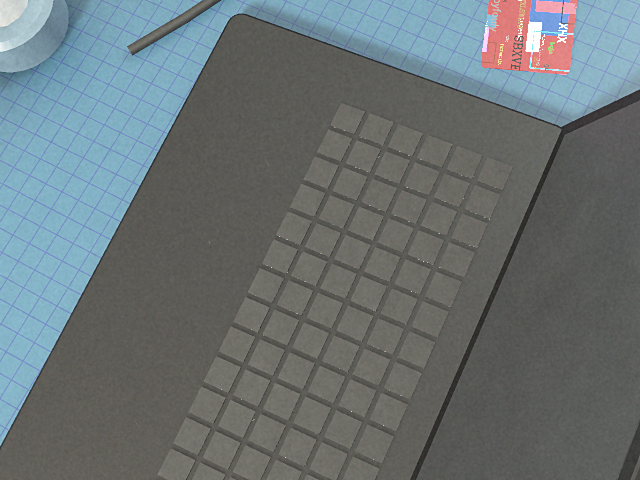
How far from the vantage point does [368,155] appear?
2.047ft

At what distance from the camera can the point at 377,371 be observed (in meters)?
0.582

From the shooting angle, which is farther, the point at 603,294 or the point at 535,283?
the point at 535,283

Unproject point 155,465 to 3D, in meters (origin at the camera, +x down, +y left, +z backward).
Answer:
(0.126, 0.092, -0.583)

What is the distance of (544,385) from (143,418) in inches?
9.36

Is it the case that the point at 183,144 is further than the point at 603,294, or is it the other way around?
the point at 183,144

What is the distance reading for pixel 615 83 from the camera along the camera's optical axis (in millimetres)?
632

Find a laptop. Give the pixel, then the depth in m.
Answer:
(354, 288), 0.600 m

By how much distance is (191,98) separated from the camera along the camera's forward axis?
65.3cm

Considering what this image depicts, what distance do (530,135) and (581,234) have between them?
4.62 inches

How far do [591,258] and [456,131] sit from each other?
15.8 centimetres

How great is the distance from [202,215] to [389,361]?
0.143 metres

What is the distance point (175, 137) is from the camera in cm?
64.6

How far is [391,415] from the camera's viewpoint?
574 mm

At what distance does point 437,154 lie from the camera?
24.35 inches

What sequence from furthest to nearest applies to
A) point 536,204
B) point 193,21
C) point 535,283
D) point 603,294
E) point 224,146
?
point 193,21 → point 224,146 → point 536,204 → point 535,283 → point 603,294

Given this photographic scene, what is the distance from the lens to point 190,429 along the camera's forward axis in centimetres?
58.6

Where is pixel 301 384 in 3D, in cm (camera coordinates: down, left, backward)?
(8.1, 1.0, -58.6)
